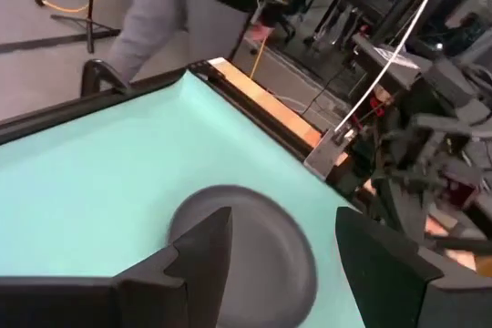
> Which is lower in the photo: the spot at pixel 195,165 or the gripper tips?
the gripper tips
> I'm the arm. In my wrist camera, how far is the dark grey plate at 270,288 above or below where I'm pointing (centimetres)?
down 19.9
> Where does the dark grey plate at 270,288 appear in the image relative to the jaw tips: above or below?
below
